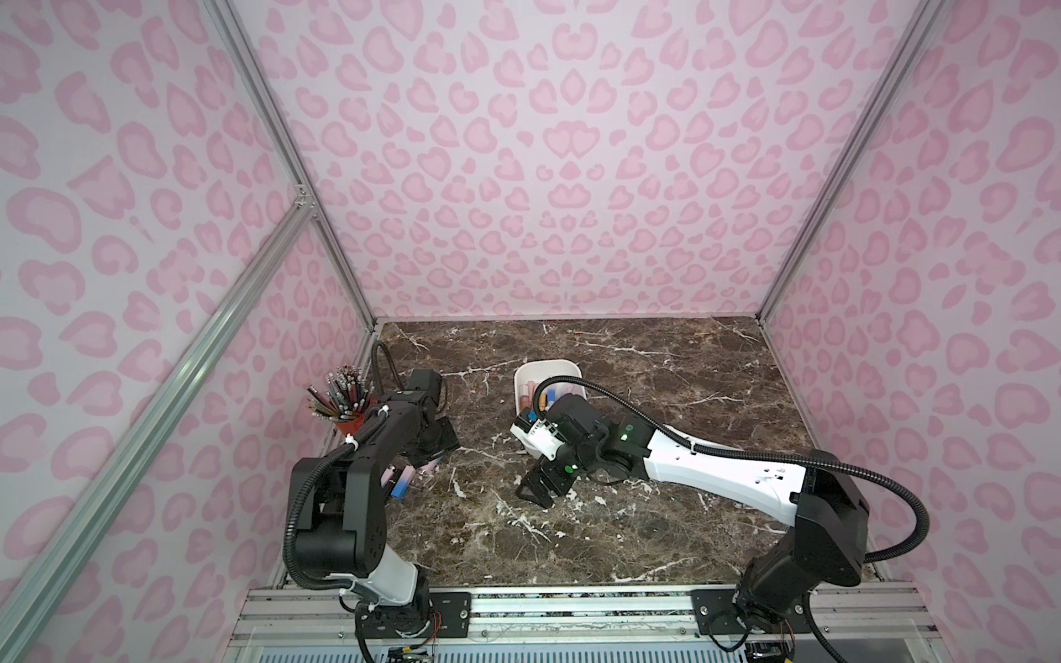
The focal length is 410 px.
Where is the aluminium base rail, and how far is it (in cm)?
(509, 624), 74.8 cm
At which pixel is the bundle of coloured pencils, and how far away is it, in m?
(345, 387), 0.869 m
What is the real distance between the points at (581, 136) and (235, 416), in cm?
88.2
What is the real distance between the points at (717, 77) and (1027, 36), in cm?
42.5
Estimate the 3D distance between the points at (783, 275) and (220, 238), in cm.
129.5
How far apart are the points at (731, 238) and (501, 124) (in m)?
0.64
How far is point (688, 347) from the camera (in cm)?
116.6
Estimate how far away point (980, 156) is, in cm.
66.0
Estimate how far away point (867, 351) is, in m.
0.90
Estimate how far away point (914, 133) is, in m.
0.77
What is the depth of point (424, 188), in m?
0.97
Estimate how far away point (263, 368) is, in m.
0.84
